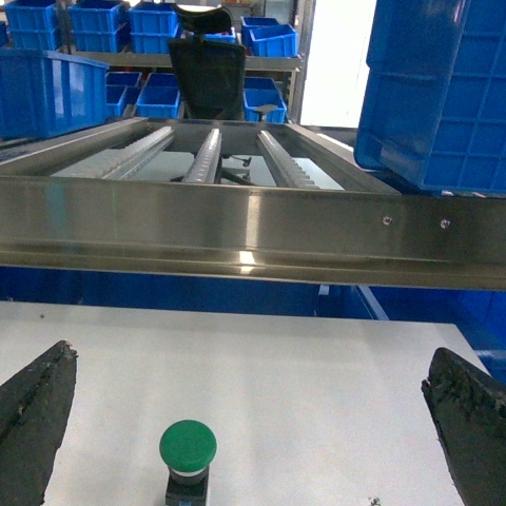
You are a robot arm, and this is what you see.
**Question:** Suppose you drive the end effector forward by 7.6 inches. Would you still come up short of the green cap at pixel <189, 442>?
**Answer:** no

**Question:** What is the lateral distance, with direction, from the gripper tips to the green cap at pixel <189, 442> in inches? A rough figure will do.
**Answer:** left 1

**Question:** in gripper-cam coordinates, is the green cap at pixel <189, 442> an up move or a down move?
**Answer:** down

